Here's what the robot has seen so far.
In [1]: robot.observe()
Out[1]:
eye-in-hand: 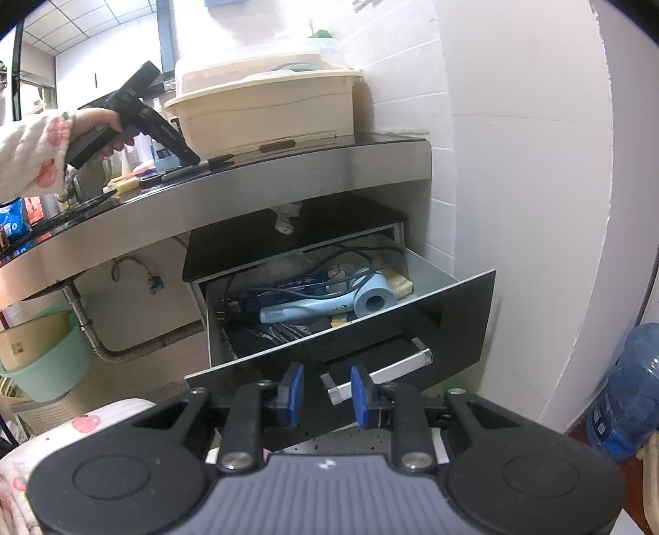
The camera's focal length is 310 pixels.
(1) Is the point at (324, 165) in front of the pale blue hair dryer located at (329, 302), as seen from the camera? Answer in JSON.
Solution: {"answer": true}
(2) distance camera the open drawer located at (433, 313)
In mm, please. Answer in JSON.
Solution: {"answer_mm": 391}
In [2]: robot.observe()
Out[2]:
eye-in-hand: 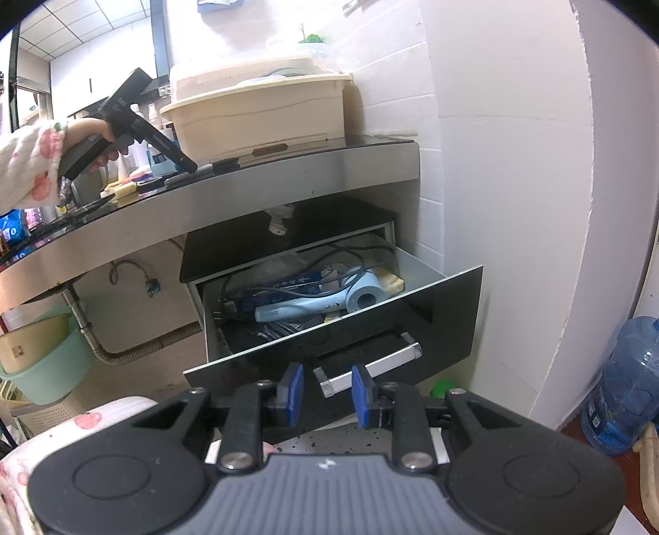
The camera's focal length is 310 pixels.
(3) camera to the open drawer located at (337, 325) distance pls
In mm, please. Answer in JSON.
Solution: {"answer_mm": 365}
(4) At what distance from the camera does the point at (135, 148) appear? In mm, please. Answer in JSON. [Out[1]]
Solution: {"answer_mm": 656}
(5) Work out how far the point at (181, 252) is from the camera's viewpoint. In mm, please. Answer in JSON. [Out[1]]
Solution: {"answer_mm": 888}
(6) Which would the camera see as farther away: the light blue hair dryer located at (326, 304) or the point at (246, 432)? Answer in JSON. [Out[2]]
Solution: {"answer": "light blue hair dryer located at (326, 304)"}
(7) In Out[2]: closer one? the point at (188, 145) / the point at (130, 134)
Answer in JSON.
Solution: {"answer": "point at (130, 134)"}
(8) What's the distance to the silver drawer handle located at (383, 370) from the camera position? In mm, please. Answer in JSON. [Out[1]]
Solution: {"answer_mm": 362}
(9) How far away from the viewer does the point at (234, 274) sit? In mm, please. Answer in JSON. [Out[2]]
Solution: {"answer_mm": 577}
